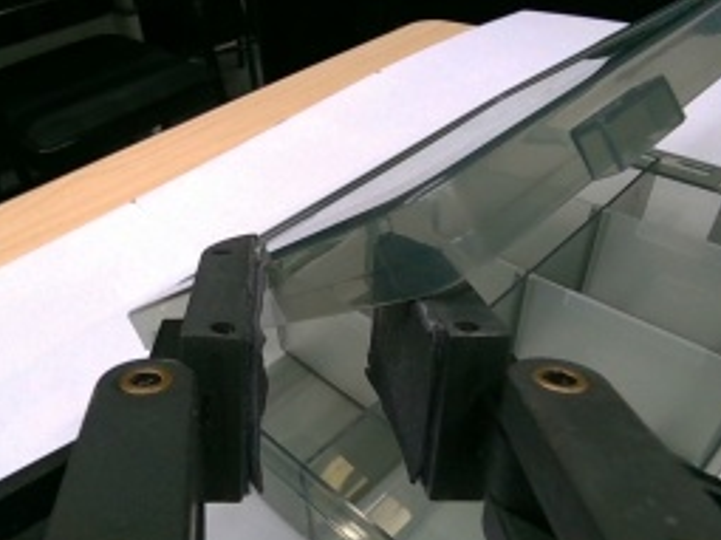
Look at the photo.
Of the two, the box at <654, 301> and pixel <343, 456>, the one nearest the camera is pixel <343, 456>.
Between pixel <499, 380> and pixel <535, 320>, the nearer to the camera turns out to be pixel <499, 380>.
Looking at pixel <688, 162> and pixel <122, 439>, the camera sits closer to pixel <122, 439>.
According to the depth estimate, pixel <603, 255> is 0.232 m from the camera.
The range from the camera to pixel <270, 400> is 0.207 m.
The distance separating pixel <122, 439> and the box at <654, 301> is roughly 0.210 m.
